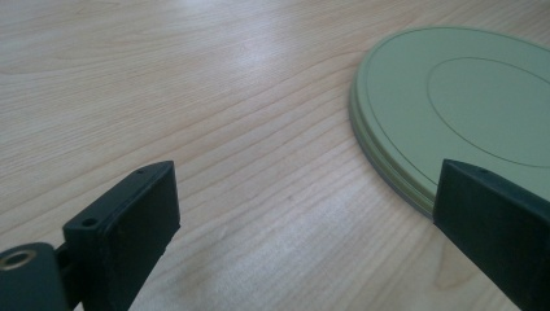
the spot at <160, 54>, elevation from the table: 0 centimeters
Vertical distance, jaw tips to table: 2 centimeters
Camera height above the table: 12 centimeters
